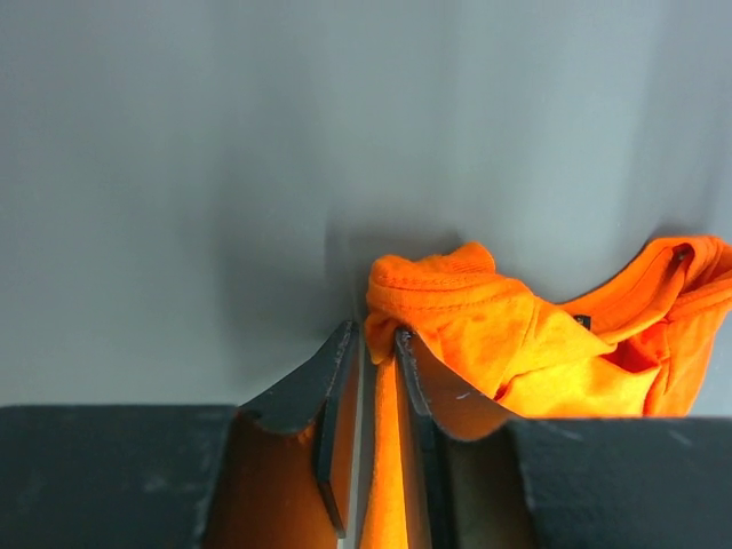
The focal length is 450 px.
What's the depth to pixel [299, 103]?
Answer:
Its depth is about 11.8 cm.
From the camera, how far is pixel [237, 165]?
Answer:
Estimated at 11.5 cm.
How much depth separates pixel [126, 164] from pixel [392, 88]?
Answer:
Around 2.8 cm deeper.
Q: distance between pixel [470, 48] and pixel [392, 88]?
Answer:
I get 3.1 cm.
Depth check: which is nearer the camera, pixel [54, 294] or pixel [603, 378]?
Answer:
Looks like pixel [54, 294].
